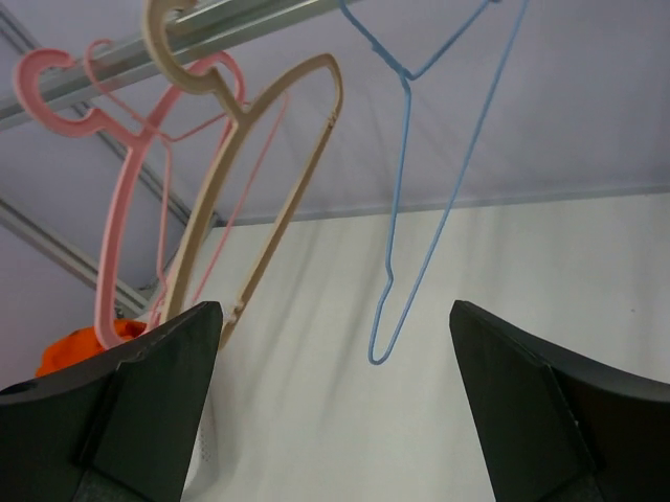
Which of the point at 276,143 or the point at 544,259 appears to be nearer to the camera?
the point at 544,259

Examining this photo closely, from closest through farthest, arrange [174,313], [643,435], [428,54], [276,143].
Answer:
[643,435]
[174,313]
[428,54]
[276,143]

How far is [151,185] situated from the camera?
0.998 m

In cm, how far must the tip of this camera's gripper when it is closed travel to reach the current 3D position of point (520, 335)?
6.5

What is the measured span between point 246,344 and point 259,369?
6.7cm

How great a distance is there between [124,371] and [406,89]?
1.992 ft

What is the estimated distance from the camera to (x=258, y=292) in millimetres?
838

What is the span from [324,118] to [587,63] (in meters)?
0.403

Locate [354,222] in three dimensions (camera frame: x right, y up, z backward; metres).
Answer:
(0.032, 0.070, -0.862)

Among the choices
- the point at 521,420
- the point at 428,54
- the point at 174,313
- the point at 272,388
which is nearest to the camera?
the point at 521,420

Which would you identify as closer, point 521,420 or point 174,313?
point 521,420

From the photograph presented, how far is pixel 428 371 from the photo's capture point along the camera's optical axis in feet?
1.938

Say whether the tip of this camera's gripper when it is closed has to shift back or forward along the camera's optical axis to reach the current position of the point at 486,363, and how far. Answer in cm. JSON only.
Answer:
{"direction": "back", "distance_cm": 3.3}

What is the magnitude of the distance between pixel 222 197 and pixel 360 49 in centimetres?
53.5

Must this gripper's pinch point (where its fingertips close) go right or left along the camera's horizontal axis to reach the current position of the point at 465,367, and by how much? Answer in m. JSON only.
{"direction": "right", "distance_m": 0.044}

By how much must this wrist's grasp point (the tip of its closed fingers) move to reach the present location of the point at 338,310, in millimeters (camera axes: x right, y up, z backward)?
(1, -77, -579)

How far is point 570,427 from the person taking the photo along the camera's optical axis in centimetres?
7.4

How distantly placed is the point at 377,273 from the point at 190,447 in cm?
63.8

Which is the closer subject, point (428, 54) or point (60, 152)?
point (428, 54)

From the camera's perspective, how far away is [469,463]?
0.497 metres

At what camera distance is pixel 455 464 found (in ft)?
1.645

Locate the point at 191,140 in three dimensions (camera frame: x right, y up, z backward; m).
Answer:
(-0.314, 0.244, -0.865)

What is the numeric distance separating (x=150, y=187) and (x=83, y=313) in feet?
1.112

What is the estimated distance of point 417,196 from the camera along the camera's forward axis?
2.681 feet

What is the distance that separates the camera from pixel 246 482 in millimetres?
590

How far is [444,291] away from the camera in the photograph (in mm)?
668

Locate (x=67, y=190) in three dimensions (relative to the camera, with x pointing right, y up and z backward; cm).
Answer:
(-55.4, 13.2, -82.8)
